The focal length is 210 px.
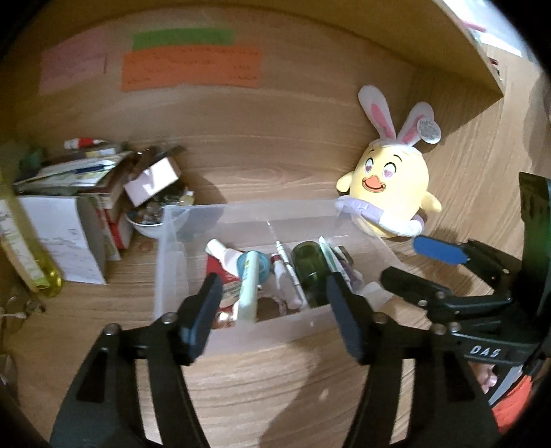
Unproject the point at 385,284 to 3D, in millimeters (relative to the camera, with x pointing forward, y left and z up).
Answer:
(133, -79, -44)

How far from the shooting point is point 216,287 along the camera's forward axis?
0.104 meters

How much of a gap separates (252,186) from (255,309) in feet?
0.841

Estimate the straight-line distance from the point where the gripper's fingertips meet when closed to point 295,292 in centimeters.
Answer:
10.8

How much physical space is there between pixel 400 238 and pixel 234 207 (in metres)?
0.340

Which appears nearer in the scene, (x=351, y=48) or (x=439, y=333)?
(x=439, y=333)

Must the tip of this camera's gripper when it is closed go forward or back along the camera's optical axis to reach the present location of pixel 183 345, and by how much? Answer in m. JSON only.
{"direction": "back", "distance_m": 0.067}

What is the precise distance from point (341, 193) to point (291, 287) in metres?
0.281

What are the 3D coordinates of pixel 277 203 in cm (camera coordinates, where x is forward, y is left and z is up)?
(27.7, -0.4, 2.5)

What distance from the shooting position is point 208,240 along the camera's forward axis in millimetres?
278

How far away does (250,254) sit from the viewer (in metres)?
0.240

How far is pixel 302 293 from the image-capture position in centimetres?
22.8

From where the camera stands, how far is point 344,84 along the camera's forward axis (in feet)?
0.976

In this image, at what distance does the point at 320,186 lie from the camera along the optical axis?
425mm

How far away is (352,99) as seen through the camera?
0.319 meters

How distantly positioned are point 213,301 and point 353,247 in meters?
0.256

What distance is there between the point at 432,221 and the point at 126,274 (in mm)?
526

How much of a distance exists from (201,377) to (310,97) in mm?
407

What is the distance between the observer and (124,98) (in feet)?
0.682

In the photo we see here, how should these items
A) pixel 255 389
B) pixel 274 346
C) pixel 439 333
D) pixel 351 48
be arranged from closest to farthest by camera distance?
pixel 439 333
pixel 255 389
pixel 274 346
pixel 351 48

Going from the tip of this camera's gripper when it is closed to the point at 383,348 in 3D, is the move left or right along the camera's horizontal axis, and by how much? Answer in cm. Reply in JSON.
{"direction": "right", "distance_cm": 3.8}

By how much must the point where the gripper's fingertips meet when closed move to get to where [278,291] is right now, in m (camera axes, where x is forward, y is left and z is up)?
(0.102, -0.004, -0.043)

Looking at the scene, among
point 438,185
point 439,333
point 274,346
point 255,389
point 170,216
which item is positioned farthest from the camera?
point 438,185

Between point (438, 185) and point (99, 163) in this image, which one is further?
point (438, 185)

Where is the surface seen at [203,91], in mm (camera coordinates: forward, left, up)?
(250, 103, 189)

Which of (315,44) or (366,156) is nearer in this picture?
(315,44)

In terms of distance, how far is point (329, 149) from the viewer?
14.80 inches
